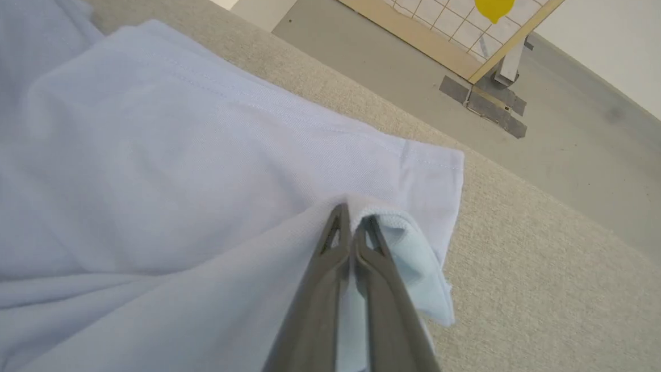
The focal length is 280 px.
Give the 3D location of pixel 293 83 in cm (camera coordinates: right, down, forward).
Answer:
(-2.8, -7.8, 21.3)

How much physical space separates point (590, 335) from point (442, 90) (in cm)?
61.3

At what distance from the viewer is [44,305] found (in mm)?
122

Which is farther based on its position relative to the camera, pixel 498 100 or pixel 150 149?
pixel 498 100

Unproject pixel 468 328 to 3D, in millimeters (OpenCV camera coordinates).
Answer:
(90, 92, 177)

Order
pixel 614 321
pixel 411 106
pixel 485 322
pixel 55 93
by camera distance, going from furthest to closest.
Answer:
pixel 411 106
pixel 614 321
pixel 485 322
pixel 55 93

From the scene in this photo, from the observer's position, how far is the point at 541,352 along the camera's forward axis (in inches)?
7.22

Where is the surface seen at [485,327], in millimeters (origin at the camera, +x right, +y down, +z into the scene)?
(102, 94, 179)

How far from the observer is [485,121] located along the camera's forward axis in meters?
0.688

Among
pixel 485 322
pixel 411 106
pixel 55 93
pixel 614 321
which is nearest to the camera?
pixel 55 93

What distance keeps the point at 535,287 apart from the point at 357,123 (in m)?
0.177

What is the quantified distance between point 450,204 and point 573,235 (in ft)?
0.425

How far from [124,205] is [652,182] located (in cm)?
117.9

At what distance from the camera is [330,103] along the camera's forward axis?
0.215 meters

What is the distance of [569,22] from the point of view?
628 millimetres

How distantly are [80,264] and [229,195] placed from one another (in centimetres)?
7.6

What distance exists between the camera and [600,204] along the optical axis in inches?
26.89

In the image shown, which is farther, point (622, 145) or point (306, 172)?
point (622, 145)

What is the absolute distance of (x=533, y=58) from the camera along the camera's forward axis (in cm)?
74.5

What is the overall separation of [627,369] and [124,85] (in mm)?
401

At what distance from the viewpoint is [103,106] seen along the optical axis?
0.149 m

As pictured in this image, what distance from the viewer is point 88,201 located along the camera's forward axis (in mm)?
141
